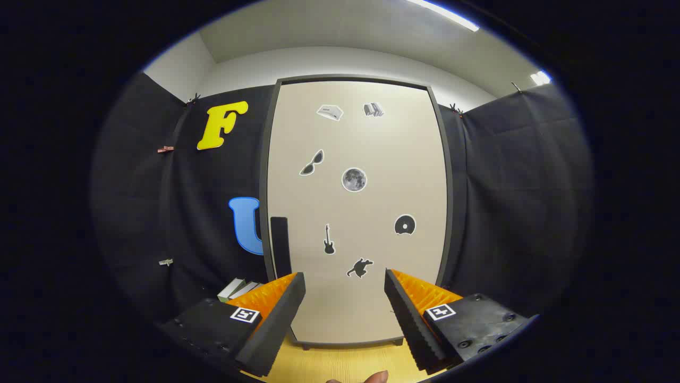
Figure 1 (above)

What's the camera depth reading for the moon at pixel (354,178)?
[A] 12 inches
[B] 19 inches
[A]

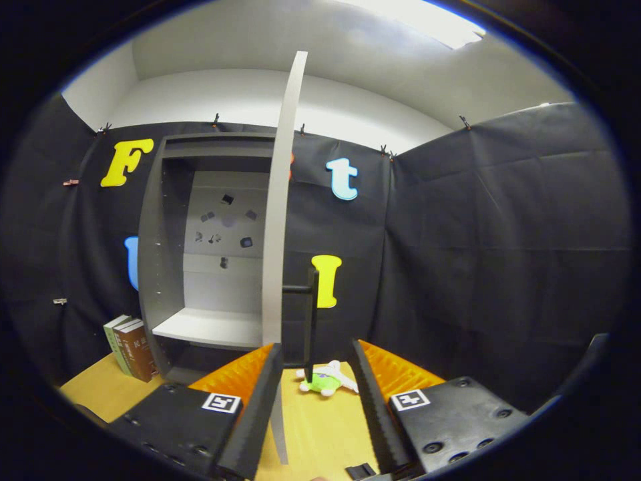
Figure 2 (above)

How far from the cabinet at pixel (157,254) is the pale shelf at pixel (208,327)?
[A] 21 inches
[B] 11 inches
[B]

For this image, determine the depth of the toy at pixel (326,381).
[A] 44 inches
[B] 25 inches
[B]

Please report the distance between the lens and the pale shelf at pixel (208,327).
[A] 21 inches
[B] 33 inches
[A]

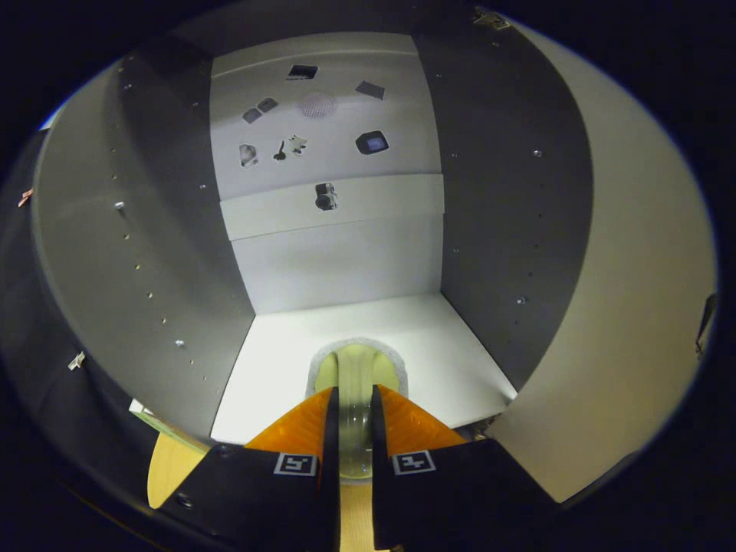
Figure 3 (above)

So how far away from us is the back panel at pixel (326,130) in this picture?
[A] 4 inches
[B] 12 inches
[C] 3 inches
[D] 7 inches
[B]

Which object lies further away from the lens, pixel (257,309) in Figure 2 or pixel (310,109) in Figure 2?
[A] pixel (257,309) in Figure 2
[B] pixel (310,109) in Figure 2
[B]

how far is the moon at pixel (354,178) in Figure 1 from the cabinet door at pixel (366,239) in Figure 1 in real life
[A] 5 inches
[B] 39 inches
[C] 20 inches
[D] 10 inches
[A]

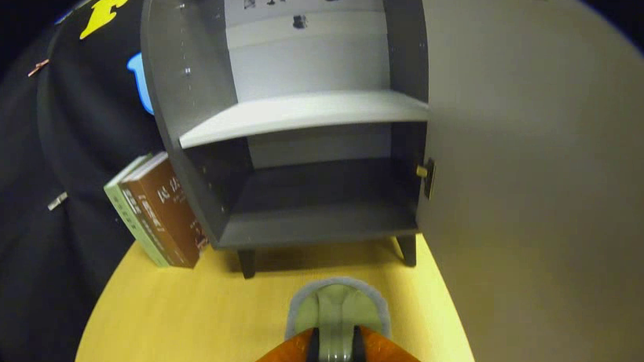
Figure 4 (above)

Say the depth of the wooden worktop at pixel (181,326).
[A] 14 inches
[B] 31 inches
[A]

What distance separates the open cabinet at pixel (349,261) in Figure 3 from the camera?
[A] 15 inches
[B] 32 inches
[A]

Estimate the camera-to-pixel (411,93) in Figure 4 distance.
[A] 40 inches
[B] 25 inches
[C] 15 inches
[C]

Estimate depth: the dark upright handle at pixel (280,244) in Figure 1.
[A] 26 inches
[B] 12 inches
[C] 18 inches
[B]

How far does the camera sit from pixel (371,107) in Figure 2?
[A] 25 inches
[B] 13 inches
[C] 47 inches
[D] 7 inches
[C]

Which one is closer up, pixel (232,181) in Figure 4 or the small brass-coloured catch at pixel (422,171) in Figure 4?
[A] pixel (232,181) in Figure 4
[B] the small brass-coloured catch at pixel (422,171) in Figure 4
[B]

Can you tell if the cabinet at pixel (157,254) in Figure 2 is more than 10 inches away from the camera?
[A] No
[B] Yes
[B]

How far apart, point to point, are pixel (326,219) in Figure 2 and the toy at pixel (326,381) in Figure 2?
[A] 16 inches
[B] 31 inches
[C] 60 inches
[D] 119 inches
[B]

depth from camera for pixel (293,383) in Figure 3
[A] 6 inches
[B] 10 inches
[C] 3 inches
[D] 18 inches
[B]

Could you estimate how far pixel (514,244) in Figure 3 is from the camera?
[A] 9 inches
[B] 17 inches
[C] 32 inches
[A]

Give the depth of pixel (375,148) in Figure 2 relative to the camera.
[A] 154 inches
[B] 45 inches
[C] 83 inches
[B]

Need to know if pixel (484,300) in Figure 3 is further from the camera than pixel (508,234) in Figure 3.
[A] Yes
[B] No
[A]

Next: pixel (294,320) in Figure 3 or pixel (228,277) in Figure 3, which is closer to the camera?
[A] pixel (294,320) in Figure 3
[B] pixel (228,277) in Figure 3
[B]

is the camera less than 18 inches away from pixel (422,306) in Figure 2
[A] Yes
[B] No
[B]

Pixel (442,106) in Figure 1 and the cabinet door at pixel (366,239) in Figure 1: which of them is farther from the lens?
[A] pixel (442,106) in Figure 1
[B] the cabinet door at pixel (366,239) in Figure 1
[A]

